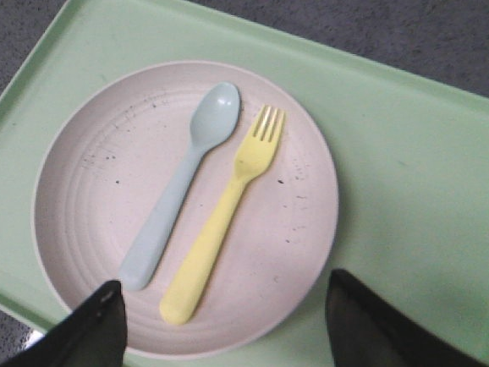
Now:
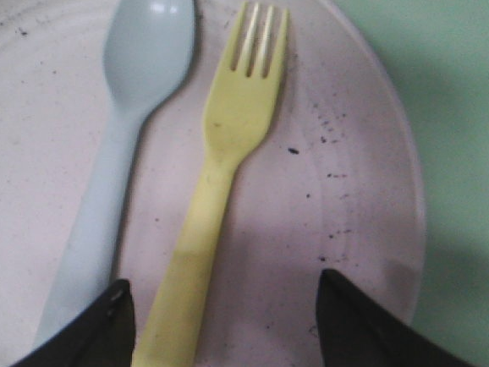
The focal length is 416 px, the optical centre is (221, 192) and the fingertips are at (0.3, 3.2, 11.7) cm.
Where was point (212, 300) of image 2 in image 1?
[222, 253]
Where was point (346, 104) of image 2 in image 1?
[309, 160]
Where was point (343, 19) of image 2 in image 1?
[309, 119]
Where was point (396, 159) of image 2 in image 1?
[329, 188]
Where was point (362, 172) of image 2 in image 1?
[314, 196]
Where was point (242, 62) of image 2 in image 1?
[259, 133]
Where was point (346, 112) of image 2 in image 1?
[309, 163]
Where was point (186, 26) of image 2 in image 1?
[233, 111]
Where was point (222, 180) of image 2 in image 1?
[238, 187]
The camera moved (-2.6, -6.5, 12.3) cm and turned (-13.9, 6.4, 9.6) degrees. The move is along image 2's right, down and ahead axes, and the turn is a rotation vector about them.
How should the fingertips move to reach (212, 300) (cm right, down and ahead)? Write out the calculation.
In image 1: (222, 253)
Lens distortion: small
With the camera's turn undone = (222, 253) rotated by (13.9, -6.4, -9.6) degrees = (177, 155)
Shift in y = 155 - 300 = -145 px
Pixels from centre = 155 - 192 = -37 px
Depth = (focal length * move down - pixels from centre * move ahead) / shift = (416 * (-6.5) - (-37) * 12.3) / (-145) = (-2704 - (-455.1)) / (-145) = -2248.9 / (-145) = 15.5 cm
Right of the camera = (x - centre x) * depth / focal length = (212 - 221) * 15.5 / 416 = -0.3 cm
Down from the camera = (y - centre y) * depth / focal length = (300 - 192) * 15.5 / 416 = 4.0 cm
From the fingertips = (right, down, depth) - fingertips = (-0.3, 4.0, 15.5) - (0.3, 3.2, 11.7) = (-0.6, 0.8, 3.8) cm
Between the fingers? no
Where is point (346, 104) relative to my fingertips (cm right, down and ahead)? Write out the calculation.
In image 1: (309, 160)
Lens distortion: small
With the camera's turn undone = (309, 160) rotated by (13.9, -6.4, -9.6) degrees = (249, 45)
Shift in x = 249 - 346 = -97 px
Pixels from centre = 249 - 221 = 28 px
Depth = (focal length * move right - pixels from centre * move ahead) / shift = (416 * (-2.6) - 28 * 12.3) / (-97) = (-1081.6 - 344.4) / (-97) = -1426 / (-97) = 14.7 cm
Right of the camera = (x - centre x) * depth / focal length = (346 - 221) * 14.7 / 416 = 4.4 cm
Down from the camera = (y - centre y) * depth / focal length = (104 - 192) * 14.7 / 416 = -3.1 cm
From the fingertips = (right, down, depth) - fingertips = (4.4, -3.1, 14.7) - (0.3, 3.2, 11.7) = (4.1, -6.3, 3.0) cm
Between the fingers? no
